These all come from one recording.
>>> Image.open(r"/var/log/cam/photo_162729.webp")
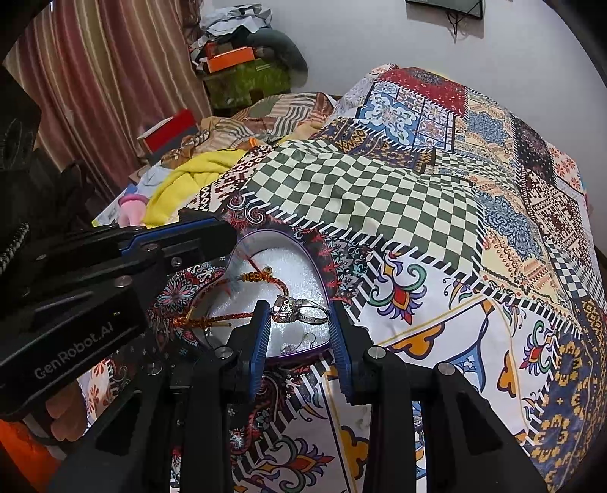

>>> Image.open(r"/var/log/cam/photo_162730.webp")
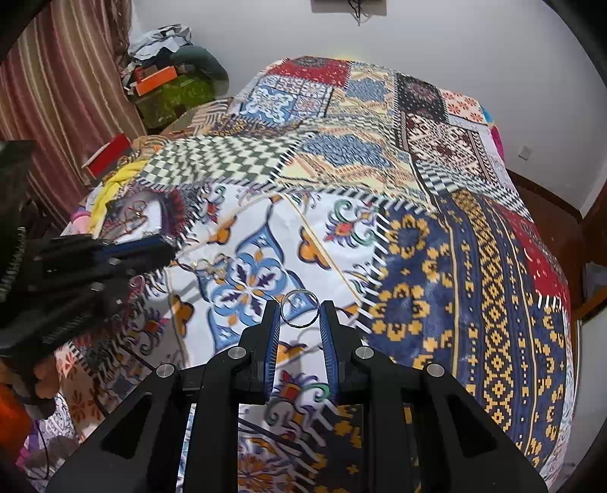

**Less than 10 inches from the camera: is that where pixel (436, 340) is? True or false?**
true

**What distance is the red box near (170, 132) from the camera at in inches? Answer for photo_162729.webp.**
Somewhere near 34.3 inches.

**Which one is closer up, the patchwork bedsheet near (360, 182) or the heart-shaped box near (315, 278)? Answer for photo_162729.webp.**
Closer: the heart-shaped box

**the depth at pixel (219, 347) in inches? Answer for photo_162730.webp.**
Roughly 6.5 inches.

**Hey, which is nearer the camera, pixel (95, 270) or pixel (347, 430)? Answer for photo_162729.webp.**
It's pixel (95, 270).

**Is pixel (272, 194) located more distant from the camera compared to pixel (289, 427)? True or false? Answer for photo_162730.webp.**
true

